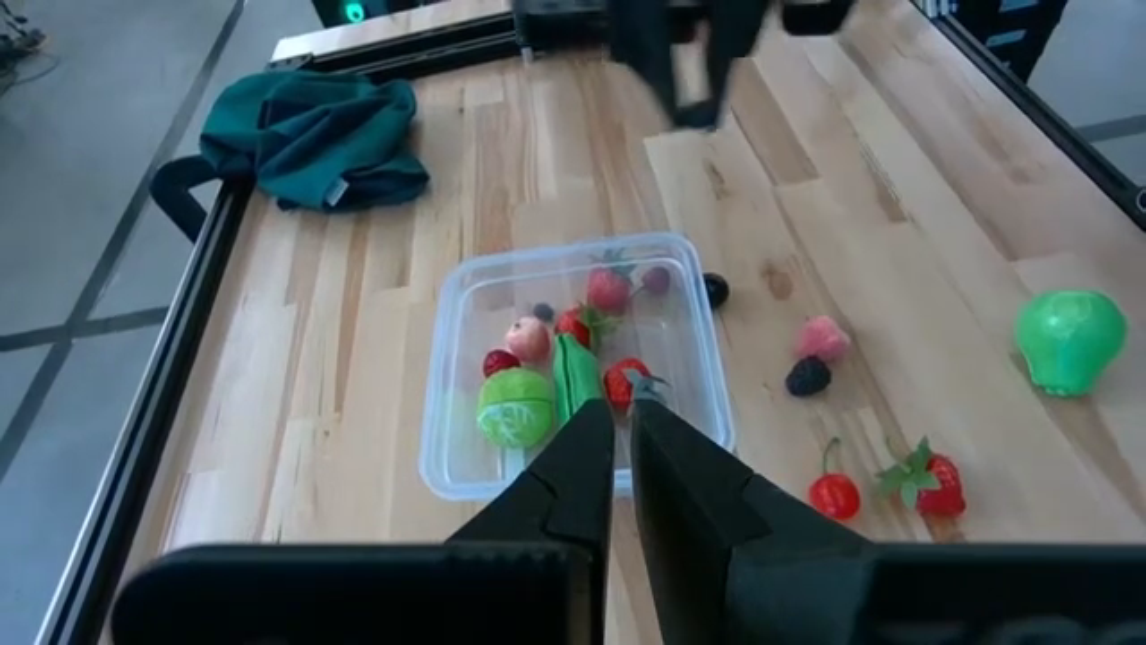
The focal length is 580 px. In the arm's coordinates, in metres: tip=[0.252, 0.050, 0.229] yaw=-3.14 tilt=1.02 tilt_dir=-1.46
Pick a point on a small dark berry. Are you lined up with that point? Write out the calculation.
Small dark berry: pixel (810, 377)
Going straight down, the gripper lands: below the picture
Gap right in the picture ≈ 0.096 m
Gap up in the picture ≈ 0.150 m
Picture right, in the arm's axes = (cos(yaw), sin(yaw)) = (cos(-3.14), sin(-3.14)) = (-1.000, -0.002)
Picture up, in the arm's axes = (-sin(yaw), cos(yaw)) = (0.002, -1.000)
Move = gap right × picture right + gap up × picture up = 0.096 × (-1.000, -0.002) + 0.150 × (0.002, -1.000) = (-0.096, -0.150) m
Target = tip + move = (0.252, 0.050) + (-0.096, -0.150) = (0.156, -0.100) m
Length of the move = √((-0.096)² + (-0.150)²) = 0.178 m
Lined up (within 0.02 m)? 0.178 ≥ 0.02, so no
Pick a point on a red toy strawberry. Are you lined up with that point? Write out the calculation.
Red toy strawberry: pixel (921, 477)
Going straight down, the gripper lands: below the picture
Gap right in the picture ≈ 0.139 m
Gap up in the picture ≈ 0.078 m
Picture right, in the arm's axes = (cos(yaw), sin(yaw)) = (cos(-3.14), sin(-3.14)) = (-1.000, -0.002)
Picture up, in the arm's axes = (-sin(yaw), cos(yaw)) = (0.002, -1.000)
Move = gap right × picture right + gap up × picture up = 0.139 × (-1.000, -0.002) + 0.078 × (0.002, -1.000) = (-0.139, -0.078) m
Target = tip + move = (0.252, 0.050) + (-0.139, -0.078) = (0.113, -0.028) m
Length of the move = √((-0.139)² + (-0.078)²) = 0.159 m
Lined up (within 0.02 m)? 0.159 ≥ 0.02, so no
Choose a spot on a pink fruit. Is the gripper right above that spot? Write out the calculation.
Pink fruit: pixel (527, 337)
Going straight down, the gripper lands: below the picture
Gap right in the picture ≈ -0.089 m
Gap up in the picture ≈ 0.199 m
Picture right, in the arm's axes = (cos(yaw), sin(yaw)) = (cos(-3.14), sin(-3.14)) = (-1.000, -0.002)
Picture up, in the arm's axes = (-sin(yaw), cos(yaw)) = (0.002, -1.000)
Move = gap right × picture right + gap up × picture up = -0.089 × (-1.000, -0.002) + 0.199 × (0.002, -1.000) = (0.089, -0.199) m
Target = tip + move = (0.252, 0.050) + (0.089, -0.199) = (0.341, -0.149) m
Length of the move = √(0.089² + (-0.199)²) = 0.218 m
Lined up (within 0.02 m)? 0.218 ≥ 0.02, so no
